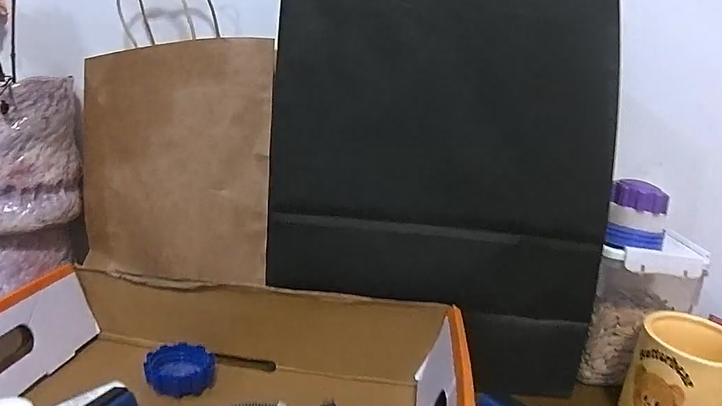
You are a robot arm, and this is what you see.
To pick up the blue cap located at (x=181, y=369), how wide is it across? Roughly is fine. ~53 millimeters
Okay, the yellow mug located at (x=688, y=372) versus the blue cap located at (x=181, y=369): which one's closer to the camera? the yellow mug
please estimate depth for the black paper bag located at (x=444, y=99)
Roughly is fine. ~339 millimeters
